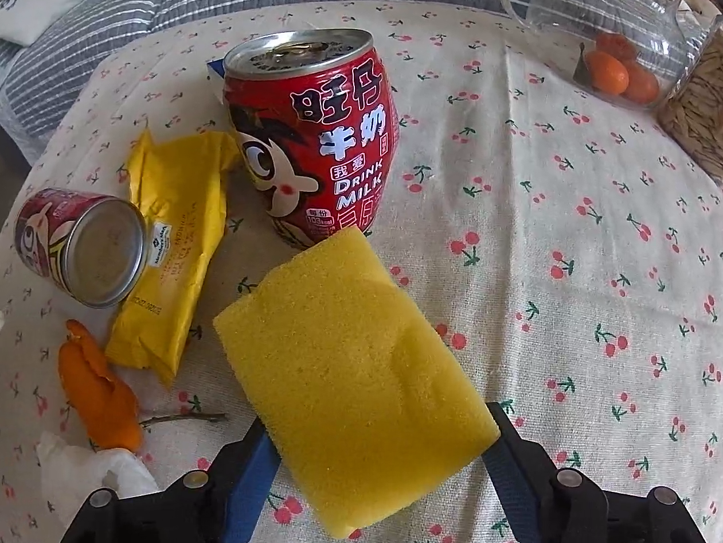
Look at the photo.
the yellow wrapper at pixel 175,178 ↔ the yellow sponge at pixel 372,413 distance	150 millimeters
range to the red cartoon can at pixel 309,100	83 millimeters
the yellow sponge real width	58 millimeters
the yellow wrapper camera range	147 millimeters
the yellow sponge depth from viewpoint	98 millimeters
